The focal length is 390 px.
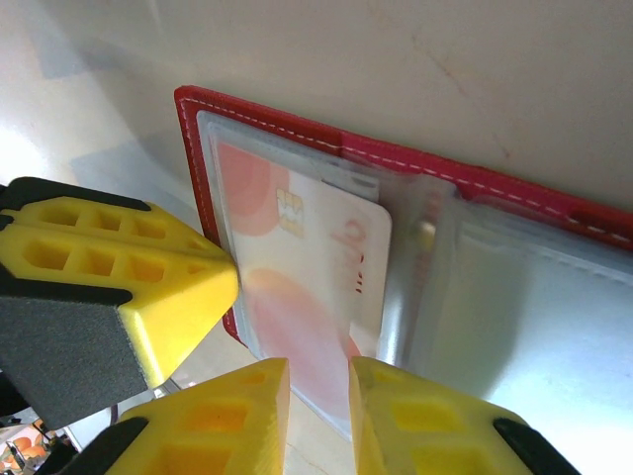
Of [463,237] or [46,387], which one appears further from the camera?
[46,387]

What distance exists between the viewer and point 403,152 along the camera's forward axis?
0.073 metres

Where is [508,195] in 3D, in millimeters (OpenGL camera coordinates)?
(32, 7, -64)

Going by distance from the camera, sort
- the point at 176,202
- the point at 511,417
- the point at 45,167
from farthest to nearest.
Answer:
the point at 45,167
the point at 176,202
the point at 511,417

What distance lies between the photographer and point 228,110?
0.100 metres

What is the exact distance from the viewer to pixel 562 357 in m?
0.065

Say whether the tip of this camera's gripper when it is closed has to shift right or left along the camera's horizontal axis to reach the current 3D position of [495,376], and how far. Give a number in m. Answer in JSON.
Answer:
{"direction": "right", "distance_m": 0.034}

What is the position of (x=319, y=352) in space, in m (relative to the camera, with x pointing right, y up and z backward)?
(0.002, -0.034, -0.114)

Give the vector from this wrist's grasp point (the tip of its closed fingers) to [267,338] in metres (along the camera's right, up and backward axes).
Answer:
(-0.018, -0.002, -0.041)

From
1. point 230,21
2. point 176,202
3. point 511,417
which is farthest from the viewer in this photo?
point 176,202

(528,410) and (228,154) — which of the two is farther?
(228,154)

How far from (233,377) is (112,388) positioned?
0.175 feet

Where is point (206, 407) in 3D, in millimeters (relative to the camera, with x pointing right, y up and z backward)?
(-20, -31, -70)

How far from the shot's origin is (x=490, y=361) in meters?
0.075

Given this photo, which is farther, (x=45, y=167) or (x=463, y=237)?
(x=45, y=167)

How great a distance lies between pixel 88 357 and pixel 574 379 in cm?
10.9

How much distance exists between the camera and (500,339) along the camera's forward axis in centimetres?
7.1

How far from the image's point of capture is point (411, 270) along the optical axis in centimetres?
7.9

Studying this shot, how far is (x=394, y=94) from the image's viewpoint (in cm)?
7.1

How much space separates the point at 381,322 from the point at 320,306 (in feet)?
0.061

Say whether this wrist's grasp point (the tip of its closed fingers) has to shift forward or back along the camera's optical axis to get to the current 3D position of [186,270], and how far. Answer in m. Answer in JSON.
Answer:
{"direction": "forward", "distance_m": 0.021}

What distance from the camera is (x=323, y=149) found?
0.085m

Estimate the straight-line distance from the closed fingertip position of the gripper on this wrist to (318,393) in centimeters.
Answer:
3.9

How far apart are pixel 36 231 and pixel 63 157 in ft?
0.462

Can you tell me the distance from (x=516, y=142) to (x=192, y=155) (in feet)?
0.286

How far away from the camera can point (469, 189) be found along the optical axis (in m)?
0.068

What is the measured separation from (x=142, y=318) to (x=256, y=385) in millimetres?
41
